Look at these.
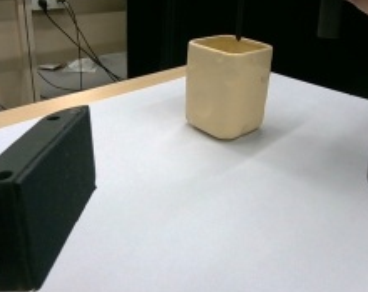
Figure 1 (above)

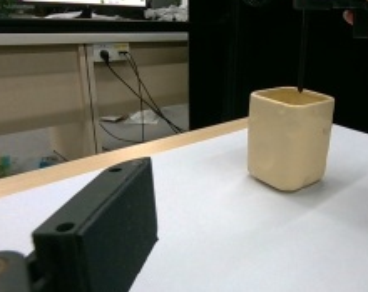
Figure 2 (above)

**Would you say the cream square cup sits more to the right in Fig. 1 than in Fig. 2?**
No

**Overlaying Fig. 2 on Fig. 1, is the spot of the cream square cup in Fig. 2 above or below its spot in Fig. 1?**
Below

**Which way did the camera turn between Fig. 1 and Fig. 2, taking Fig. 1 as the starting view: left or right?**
Left

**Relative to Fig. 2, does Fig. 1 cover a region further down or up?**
Down

